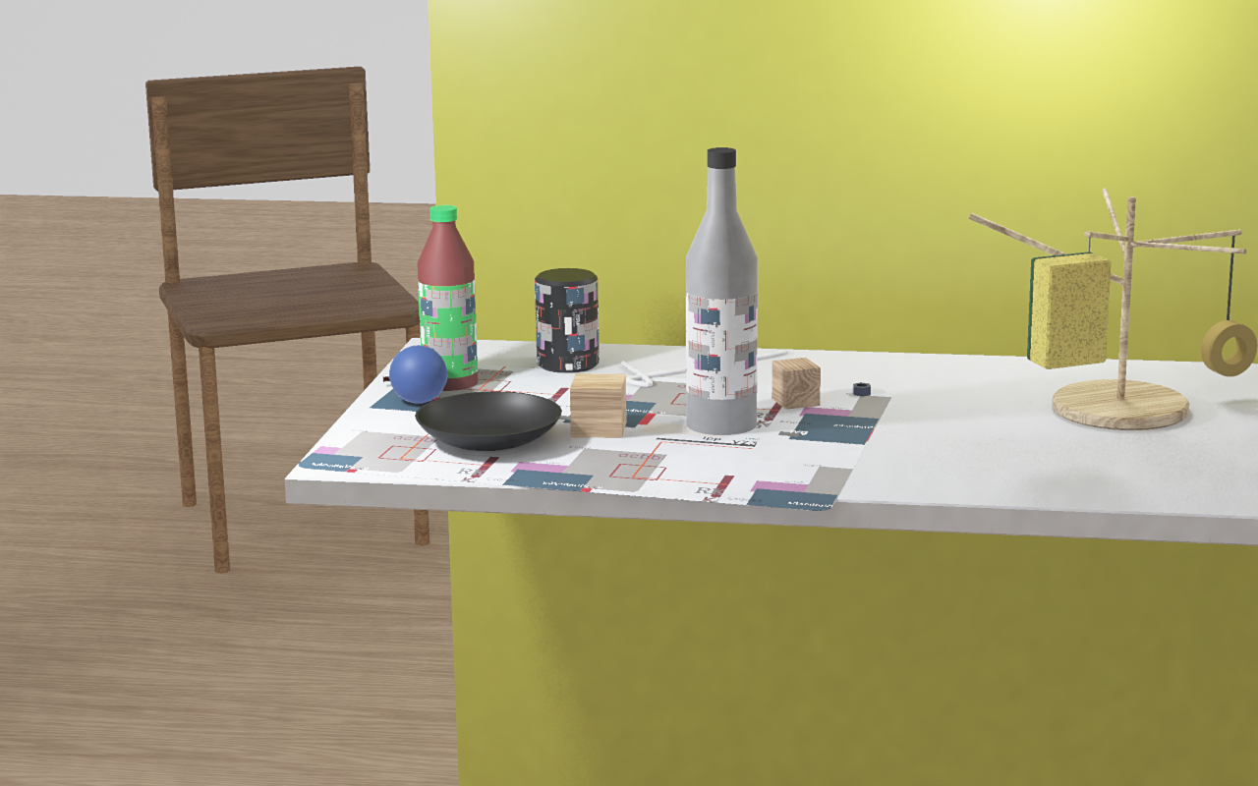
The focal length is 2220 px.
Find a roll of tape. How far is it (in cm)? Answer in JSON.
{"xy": [1240, 354], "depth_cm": 245.7}
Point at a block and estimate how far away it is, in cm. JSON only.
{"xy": [795, 383], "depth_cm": 244.5}
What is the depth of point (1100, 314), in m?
2.26
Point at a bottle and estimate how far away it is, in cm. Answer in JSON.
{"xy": [448, 299], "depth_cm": 250.1}
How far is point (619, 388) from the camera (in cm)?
234.7
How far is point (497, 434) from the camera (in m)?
2.37
